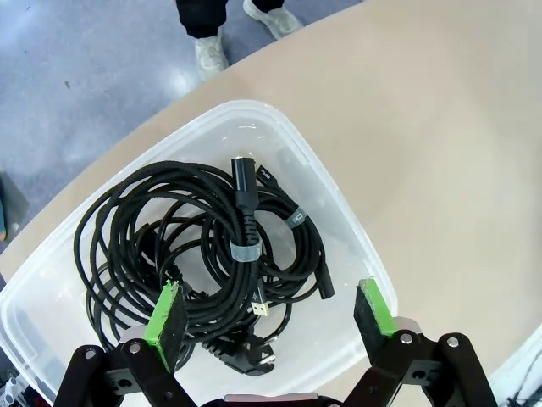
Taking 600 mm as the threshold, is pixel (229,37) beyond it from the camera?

Yes.

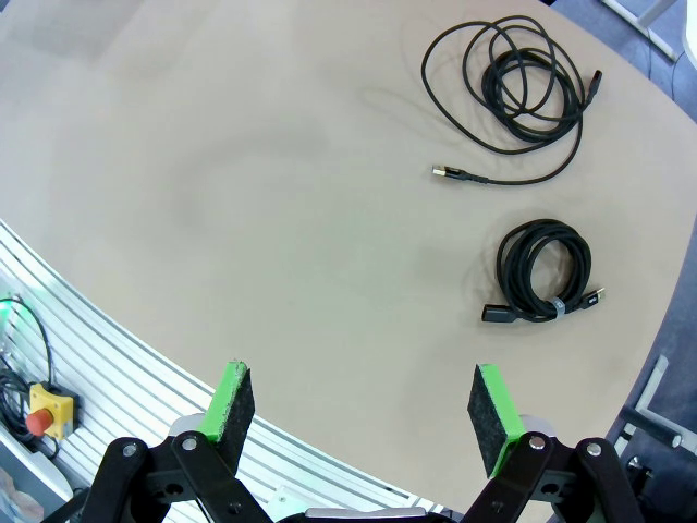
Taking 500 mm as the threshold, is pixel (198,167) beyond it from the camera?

No.

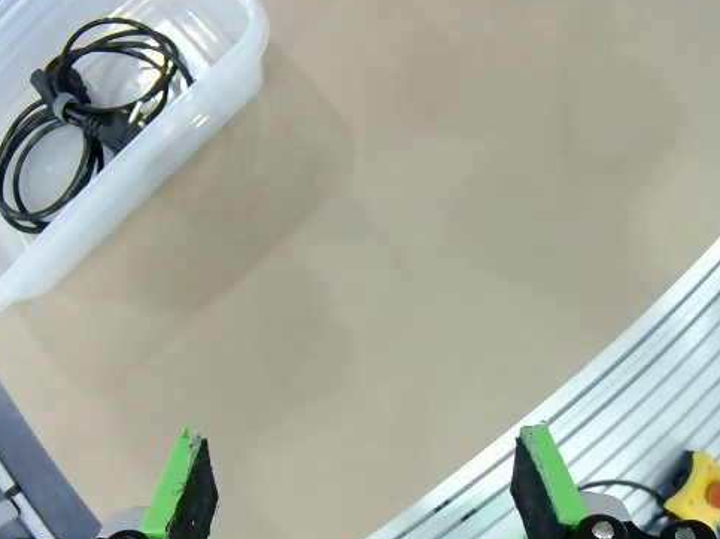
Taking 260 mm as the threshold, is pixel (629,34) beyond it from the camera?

Yes.

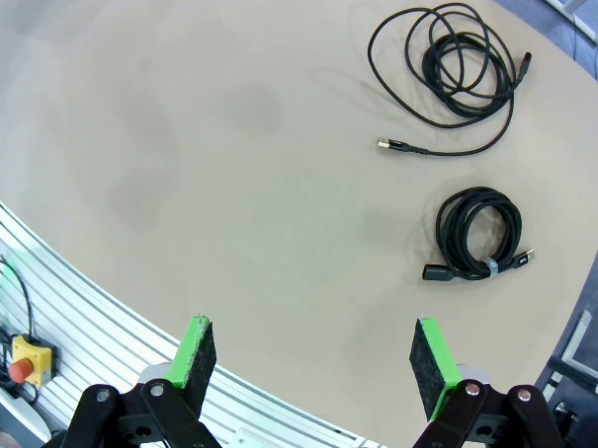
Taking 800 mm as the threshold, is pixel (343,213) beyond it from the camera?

No.

